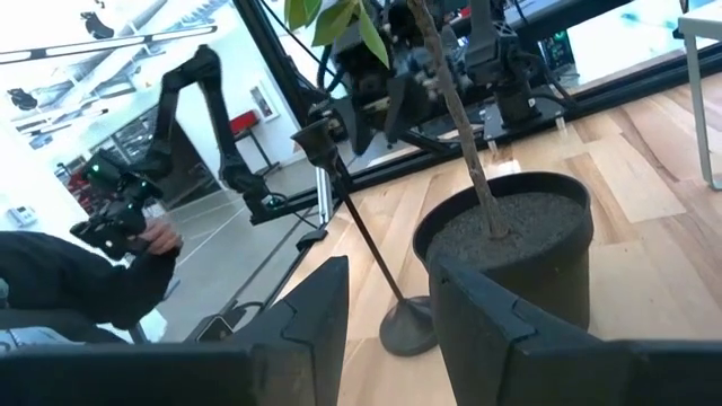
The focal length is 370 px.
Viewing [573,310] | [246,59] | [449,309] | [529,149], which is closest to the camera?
[449,309]

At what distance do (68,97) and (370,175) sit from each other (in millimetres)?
3830

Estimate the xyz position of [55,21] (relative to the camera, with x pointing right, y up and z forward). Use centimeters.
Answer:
(-254.3, 154.2, 305.1)

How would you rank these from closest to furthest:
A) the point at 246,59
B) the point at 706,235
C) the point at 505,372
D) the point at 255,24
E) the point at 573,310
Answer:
the point at 505,372, the point at 573,310, the point at 706,235, the point at 255,24, the point at 246,59

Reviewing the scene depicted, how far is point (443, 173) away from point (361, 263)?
0.801ft

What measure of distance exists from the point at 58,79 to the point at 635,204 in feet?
14.217

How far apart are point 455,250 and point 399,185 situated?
16.56 inches

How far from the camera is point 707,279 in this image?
25.2 centimetres

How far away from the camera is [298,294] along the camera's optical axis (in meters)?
0.074

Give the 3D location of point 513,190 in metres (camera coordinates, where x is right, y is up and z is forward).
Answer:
(0.126, 0.012, 0.296)

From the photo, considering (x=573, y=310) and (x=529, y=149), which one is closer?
(x=573, y=310)

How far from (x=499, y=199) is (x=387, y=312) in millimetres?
167

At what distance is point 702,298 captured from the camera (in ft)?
0.796

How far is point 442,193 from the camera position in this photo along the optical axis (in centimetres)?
56.9

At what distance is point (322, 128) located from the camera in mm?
272

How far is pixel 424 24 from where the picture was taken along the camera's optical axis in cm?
20.3

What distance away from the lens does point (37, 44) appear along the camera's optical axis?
2.948m

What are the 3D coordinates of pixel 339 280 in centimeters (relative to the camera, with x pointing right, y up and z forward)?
(-0.4, -1.7, 8.3)

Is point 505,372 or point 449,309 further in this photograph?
point 449,309

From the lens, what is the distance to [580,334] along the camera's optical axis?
6.2cm

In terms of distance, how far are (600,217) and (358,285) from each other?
27.2 cm

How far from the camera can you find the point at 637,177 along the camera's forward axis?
0.384 metres

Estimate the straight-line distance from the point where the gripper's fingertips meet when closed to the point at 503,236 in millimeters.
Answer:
174

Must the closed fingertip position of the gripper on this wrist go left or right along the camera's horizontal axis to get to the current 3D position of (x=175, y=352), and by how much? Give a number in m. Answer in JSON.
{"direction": "left", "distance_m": 0.028}

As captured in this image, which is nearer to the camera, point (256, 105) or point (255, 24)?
point (255, 24)

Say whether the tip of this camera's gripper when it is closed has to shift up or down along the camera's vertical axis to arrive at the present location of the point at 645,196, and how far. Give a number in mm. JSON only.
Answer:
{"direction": "up", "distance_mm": 27}

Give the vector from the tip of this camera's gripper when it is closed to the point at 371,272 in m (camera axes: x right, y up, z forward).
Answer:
(0.007, -0.067, 0.358)
